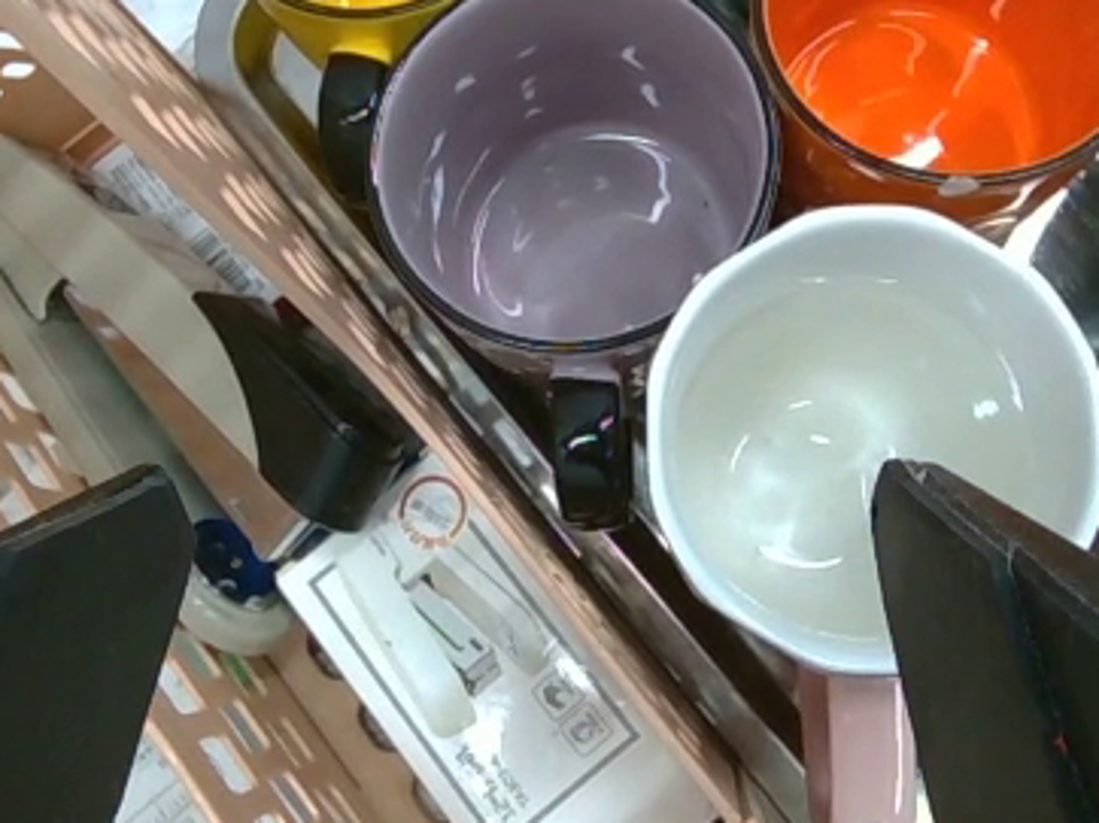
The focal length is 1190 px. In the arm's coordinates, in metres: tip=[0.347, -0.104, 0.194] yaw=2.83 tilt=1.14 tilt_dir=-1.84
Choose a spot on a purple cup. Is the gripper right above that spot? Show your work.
Purple cup: pixel (578, 129)
Spot straight below the gripper: (623, 583)
Offset right in the image ≈ -0.009 m
Offset up in the image ≈ 0.122 m
Image right, in the arm's axes = (cos(yaw), sin(yaw)) = (cos(2.83), sin(2.83)) = (-0.952, 0.307)
Image up, in the arm's axes = (-sin(yaw), cos(yaw)) = (-0.307, -0.952)
Move = offset right * image right + offset up * image up = -0.009 * (-0.952, 0.307) + 0.122 * (-0.307, -0.952) = (-0.029, -0.119) m
Goal = tip + move = (0.347, -0.104) + (-0.029, -0.119) = (0.318, -0.223) m
Length of the move = sqrt((-0.029)^2 + (-0.119)^2) = 0.122 m
Lined up (within 0.02 m)? 0.122 >= 0.02, so no
